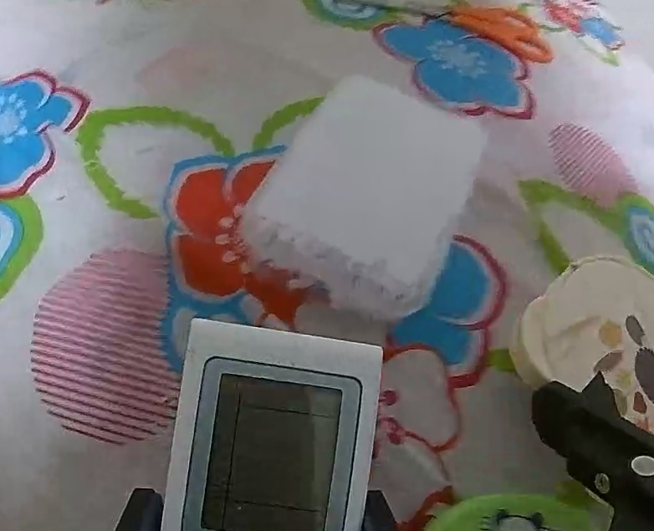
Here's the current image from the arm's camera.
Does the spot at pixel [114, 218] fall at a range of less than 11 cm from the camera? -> No
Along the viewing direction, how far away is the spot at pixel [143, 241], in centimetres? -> Its depth is about 16.5 cm.
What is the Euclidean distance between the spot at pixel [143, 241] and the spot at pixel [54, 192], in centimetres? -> I get 4.4 cm.
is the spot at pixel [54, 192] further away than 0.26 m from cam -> No
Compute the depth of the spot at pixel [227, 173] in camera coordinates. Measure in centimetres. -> 18.5 cm from the camera.
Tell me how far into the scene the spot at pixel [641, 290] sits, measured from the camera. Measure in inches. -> The depth is 6.1 in.
